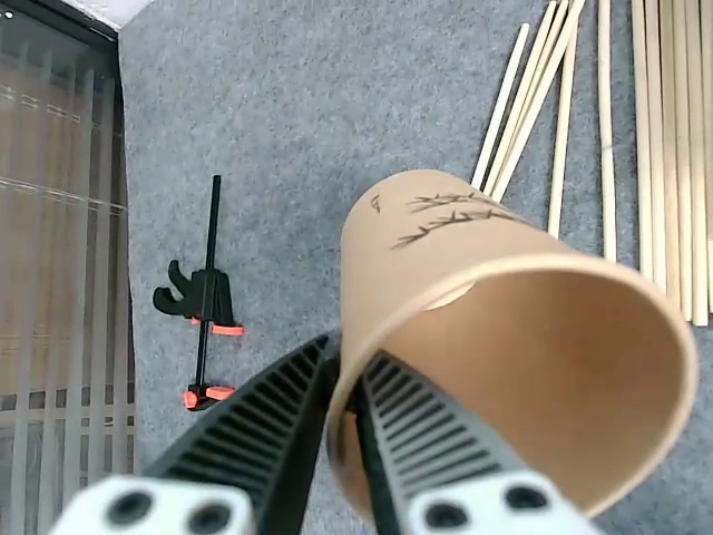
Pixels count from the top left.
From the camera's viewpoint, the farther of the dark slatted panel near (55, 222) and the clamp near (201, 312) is the dark slatted panel.
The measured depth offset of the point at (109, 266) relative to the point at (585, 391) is 37.5 centimeters.
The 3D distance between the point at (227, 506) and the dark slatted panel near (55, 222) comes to 49.4 centimeters.
